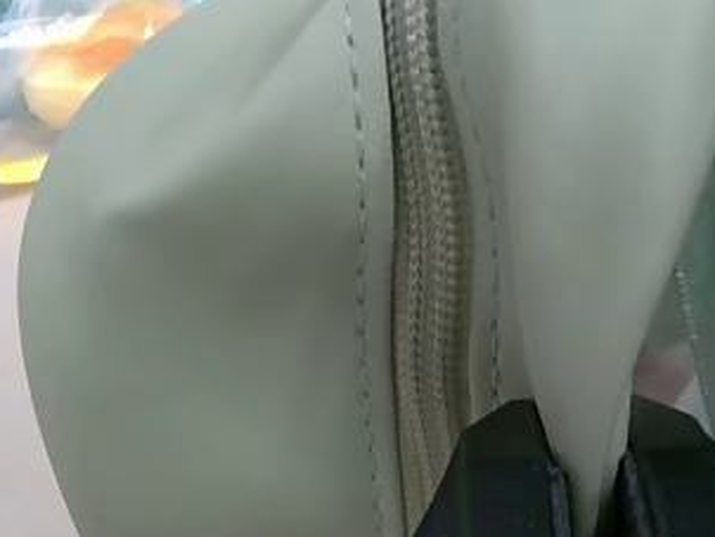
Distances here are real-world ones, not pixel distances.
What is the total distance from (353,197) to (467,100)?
1.5cm

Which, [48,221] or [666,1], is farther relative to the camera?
[48,221]

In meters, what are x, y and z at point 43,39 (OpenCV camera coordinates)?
(-0.134, -0.098, 0.441)

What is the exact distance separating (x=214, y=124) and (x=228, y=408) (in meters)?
0.032

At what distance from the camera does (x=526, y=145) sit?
0.082m

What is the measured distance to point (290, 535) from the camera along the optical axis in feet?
0.376

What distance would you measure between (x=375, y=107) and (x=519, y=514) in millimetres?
46

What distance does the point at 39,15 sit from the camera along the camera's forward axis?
1.543 ft

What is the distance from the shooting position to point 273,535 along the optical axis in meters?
0.115

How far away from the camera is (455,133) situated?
0.307 feet

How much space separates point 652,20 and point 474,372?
0.041 metres

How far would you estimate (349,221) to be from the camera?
99mm

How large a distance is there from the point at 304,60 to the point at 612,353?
0.045 metres

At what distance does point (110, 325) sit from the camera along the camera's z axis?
0.365 feet

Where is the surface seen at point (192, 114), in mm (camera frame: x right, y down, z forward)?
(-17, -16, 108)

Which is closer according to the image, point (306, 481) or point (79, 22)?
point (306, 481)

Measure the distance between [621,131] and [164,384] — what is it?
62 millimetres

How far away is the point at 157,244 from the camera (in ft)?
0.350

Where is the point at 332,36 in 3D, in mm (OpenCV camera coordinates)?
(-2, -23, 99)

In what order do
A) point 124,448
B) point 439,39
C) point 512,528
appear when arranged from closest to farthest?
point 512,528 → point 439,39 → point 124,448

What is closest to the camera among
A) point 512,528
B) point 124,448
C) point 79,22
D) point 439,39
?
point 512,528

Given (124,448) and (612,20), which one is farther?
(124,448)

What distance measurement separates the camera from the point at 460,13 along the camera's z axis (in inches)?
3.60
